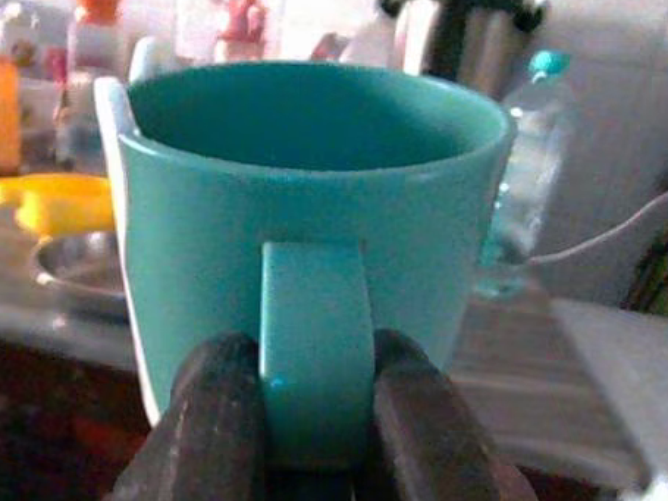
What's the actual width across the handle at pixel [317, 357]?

0.014 metres

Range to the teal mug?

0.087 metres

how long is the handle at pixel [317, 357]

0.033 metres

